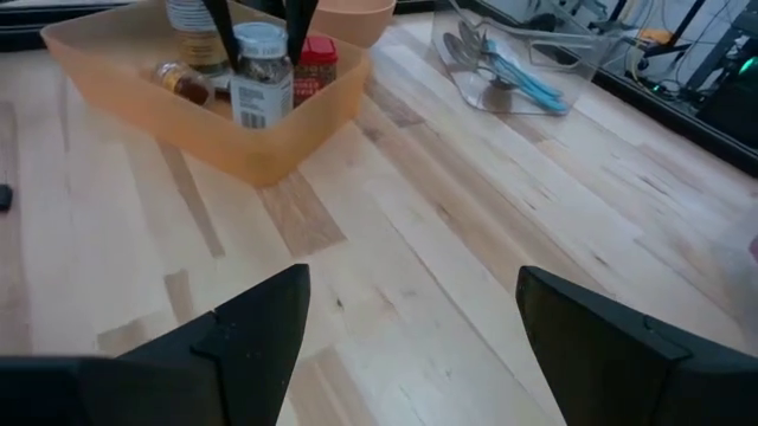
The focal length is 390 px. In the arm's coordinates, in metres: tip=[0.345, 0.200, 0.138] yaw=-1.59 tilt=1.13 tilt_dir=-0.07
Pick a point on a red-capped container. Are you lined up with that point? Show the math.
Red-capped container: at (316, 62)
Where the gripper would land, going straight down: below the picture
Error right in the picture ~ -0.062 m
Error up in the picture ~ 0.289 m
Picture right, in the arm's axes = (cos(yaw), sin(yaw)) = (cos(-1.59), sin(-1.59)) = (-0.019, -1.000)
Picture up, in the arm's axes = (-sin(yaw), cos(yaw)) = (1.000, -0.019)
Move = error right * picture right + error up * picture up = -0.062 * (-0.019, -1.000) + 0.289 * (1.000, -0.019) = (0.290, 0.057) m
New position = tip + move = (0.345, 0.200) + (0.290, 0.057) = (0.635, 0.257) m
Distance to move = sqrt(0.290**2 + 0.057**2) = 0.296 m
Lined up (within 0.02 m)? 0.296 >= 0.02, so no
